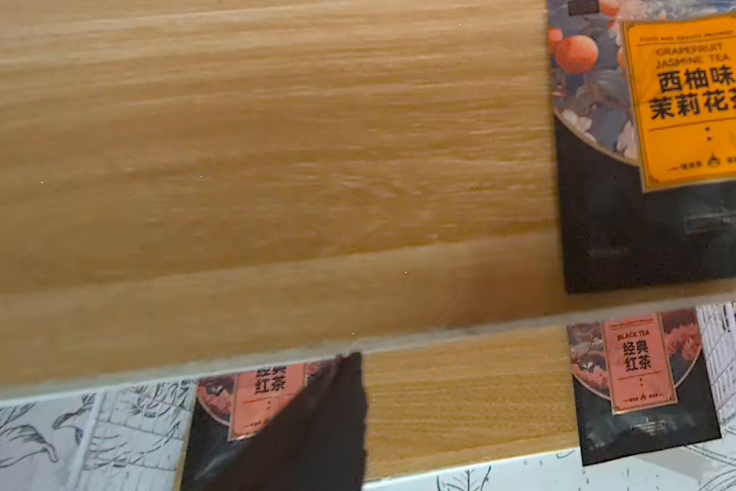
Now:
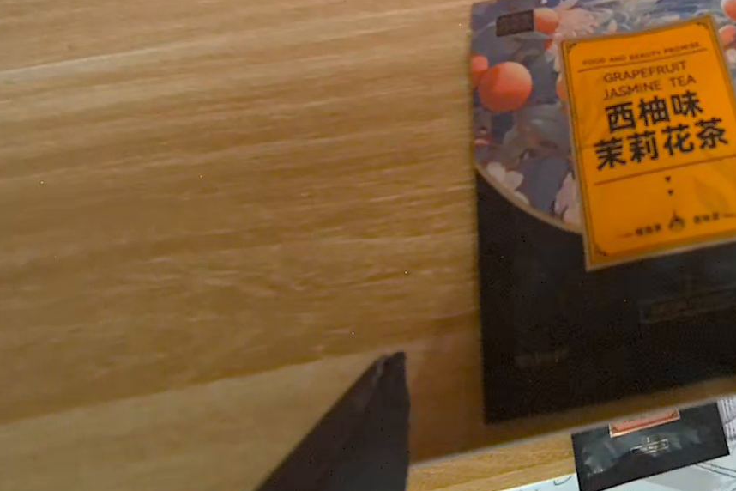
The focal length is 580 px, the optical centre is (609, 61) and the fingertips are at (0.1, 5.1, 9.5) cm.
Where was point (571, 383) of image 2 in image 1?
[631, 271]
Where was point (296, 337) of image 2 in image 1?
[415, 227]
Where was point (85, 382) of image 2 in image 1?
[250, 248]
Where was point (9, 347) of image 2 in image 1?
[188, 219]
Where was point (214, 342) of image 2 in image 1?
[350, 227]
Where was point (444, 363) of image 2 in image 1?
[530, 252]
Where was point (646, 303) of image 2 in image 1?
[689, 218]
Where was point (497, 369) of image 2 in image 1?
[574, 258]
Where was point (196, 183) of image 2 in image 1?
[329, 110]
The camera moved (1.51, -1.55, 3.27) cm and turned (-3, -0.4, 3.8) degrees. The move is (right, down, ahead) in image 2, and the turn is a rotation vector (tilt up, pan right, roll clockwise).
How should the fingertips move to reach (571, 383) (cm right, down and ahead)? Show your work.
In image 1: (631, 271)
Lens distortion: small
With the camera's turn undone = (631, 271) rotated by (3, 0.4, -3.8) degrees = (647, 235)
Parallax in y = 235 - 383 = -148 px
Pixels from centre = 235 - 61 = 174 px
Depth = (focal length * move down - pixels from centre * move ahead) / parallax = (580 * (-1.55) - 174 * 3.27) / (-148) = (-899 - 568.98) / (-148) = -1467.98 / (-148) = 9.9 cm
Right of the camera ≈ -0.7 cm
Down from the camera ≈ 5.1 cm
Offset = (right, down, depth) - fingertips = (-0.7, 5.1, 9.9) - (0.1, 5.1, 9.5) = (-0.8, 0.0, 0.4) cm
Is that point where the fingertips would close? yes
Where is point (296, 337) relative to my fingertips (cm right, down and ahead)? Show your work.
In image 1: (415, 227)
Lens distortion: small
With the camera's turn undone = (415, 227) rotated by (3, 0.4, -3.8) degrees = (432, 206)
Parallax in x = 432 - 296 = 136 px
Pixels from centre = 432 - 609 = -177 px
Depth = (focal length * move right - pixels from centre * move ahead) / parallax = (580 * 1.51 - (-177) * 3.27) / 136 = (875.8 - (-578.79)) / 136 = 1454.59 / 136 = 10.7 cm
Right of the camera ≈ -5.8 cm
Down from the camera ≈ 4.8 cm
Offset = (right, down, depth) - fingertips = (-5.8, 4.8, 10.7) - (0.1, 5.1, 9.5) = (-5.9, -0.3, 1.2) cm
Is that point where the fingertips would close? no
